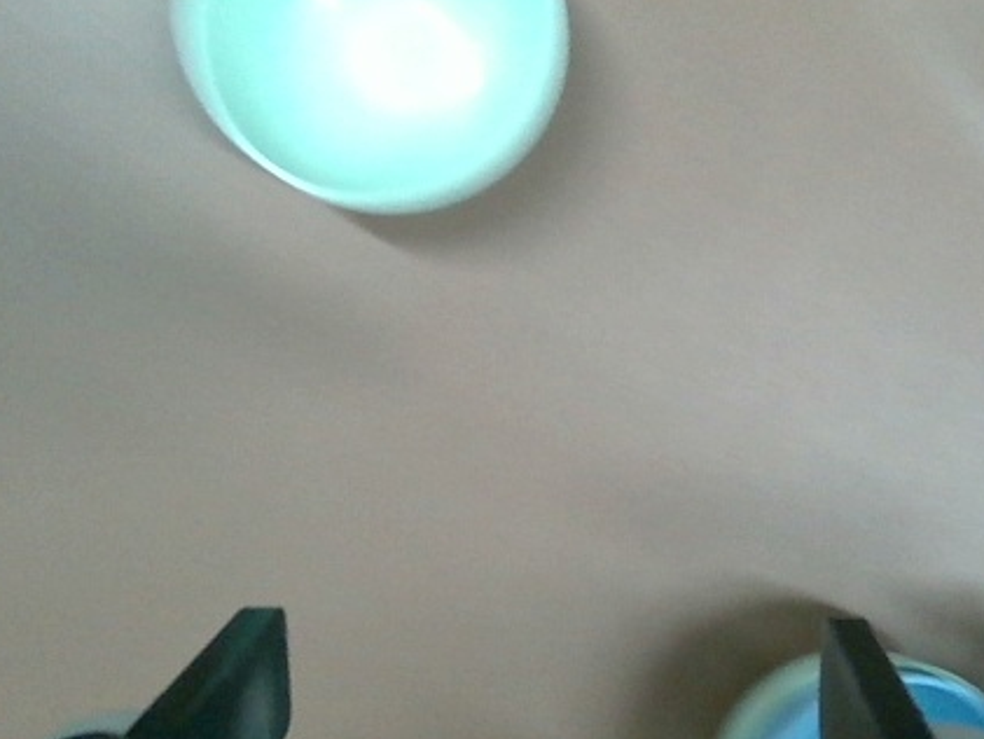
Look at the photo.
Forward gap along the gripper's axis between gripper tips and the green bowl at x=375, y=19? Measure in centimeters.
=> 22.4 cm
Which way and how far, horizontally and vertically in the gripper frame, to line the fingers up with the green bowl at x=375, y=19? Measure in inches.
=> left: 3.5 in; up: 6.6 in
